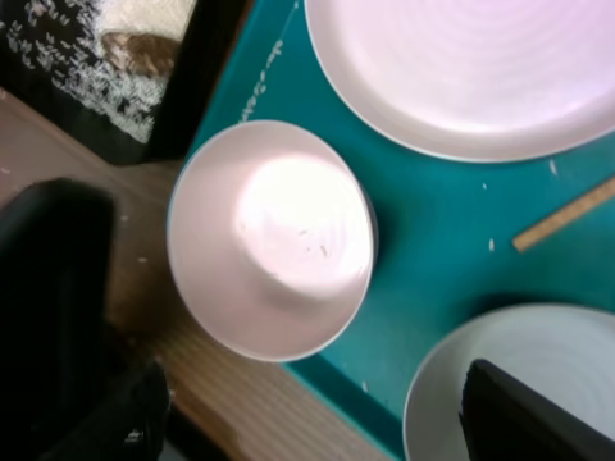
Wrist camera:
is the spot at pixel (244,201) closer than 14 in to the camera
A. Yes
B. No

A.

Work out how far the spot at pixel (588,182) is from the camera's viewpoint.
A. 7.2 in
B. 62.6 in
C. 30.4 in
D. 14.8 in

A.

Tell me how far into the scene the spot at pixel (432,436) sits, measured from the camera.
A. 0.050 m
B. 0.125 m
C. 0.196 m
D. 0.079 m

C.

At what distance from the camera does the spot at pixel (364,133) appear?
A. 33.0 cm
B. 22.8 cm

B.

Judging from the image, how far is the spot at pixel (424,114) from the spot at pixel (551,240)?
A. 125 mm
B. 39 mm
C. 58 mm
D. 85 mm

D.

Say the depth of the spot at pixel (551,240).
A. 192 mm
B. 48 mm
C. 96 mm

A.

